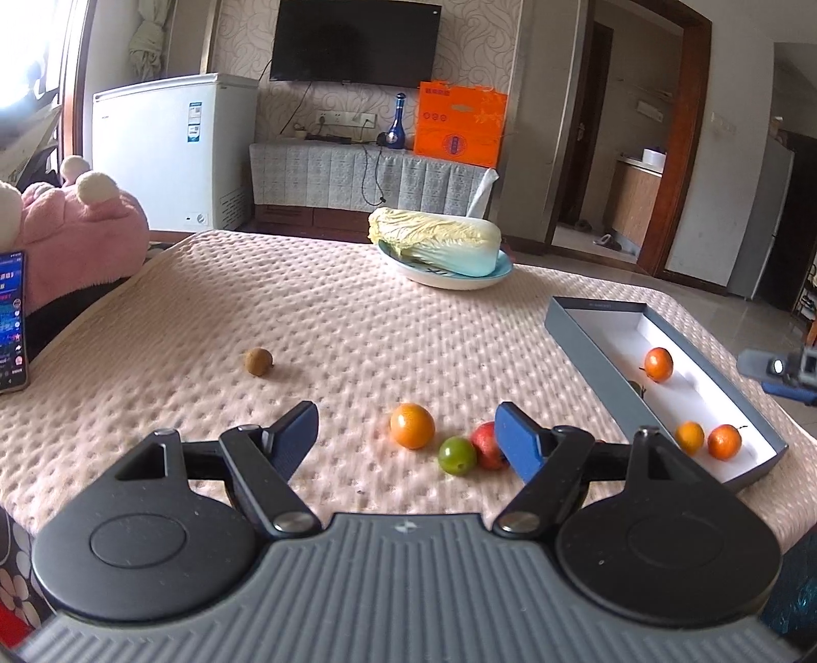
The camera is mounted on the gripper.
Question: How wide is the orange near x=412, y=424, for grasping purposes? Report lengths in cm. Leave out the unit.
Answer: 3.2

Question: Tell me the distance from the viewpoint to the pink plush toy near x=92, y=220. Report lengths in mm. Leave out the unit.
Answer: 332

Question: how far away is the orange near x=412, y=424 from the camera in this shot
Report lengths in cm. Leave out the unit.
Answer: 26.1

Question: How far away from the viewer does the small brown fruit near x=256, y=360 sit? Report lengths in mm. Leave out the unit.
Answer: 307

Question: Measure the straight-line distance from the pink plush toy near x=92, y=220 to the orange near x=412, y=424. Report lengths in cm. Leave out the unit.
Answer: 43.8

